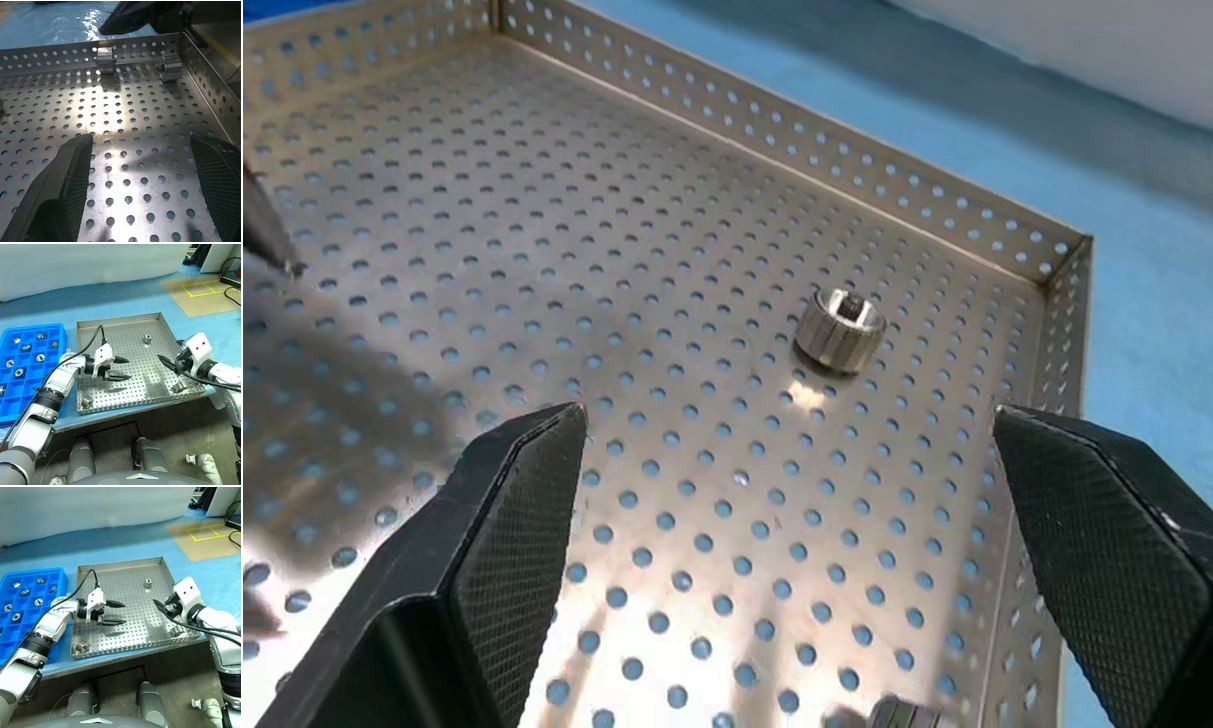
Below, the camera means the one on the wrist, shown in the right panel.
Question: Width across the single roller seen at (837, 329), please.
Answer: Approximately 34 mm

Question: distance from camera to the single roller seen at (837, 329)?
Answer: Approximately 248 mm

